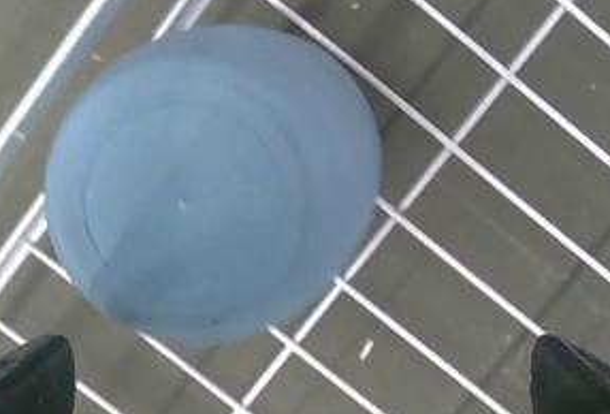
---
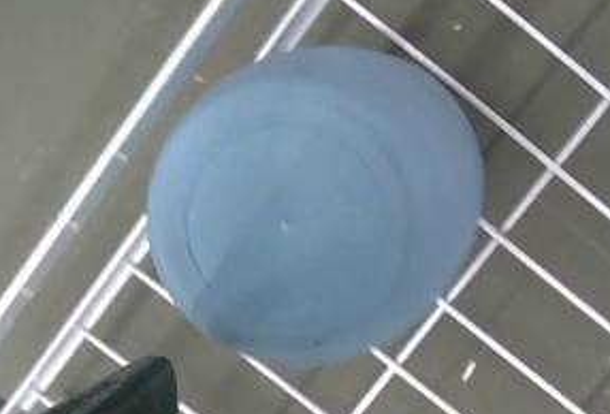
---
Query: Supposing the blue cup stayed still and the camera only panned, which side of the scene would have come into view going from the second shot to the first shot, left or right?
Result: Right
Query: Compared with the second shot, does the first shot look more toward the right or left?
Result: Right
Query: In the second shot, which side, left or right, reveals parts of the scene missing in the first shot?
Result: Left
